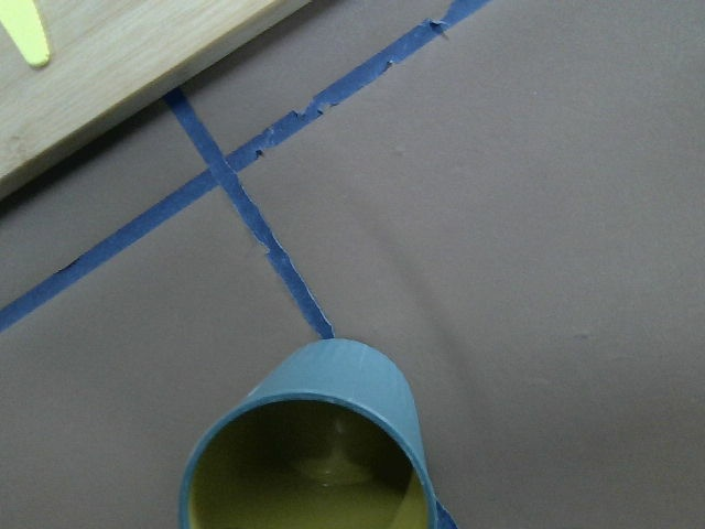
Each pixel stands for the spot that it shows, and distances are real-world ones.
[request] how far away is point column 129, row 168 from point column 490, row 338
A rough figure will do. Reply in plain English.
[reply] Looks like 202 mm.
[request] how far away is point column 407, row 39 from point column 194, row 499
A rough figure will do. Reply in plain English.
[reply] Looks like 220 mm.
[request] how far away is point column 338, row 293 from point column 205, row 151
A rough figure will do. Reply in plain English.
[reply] Looks like 98 mm.
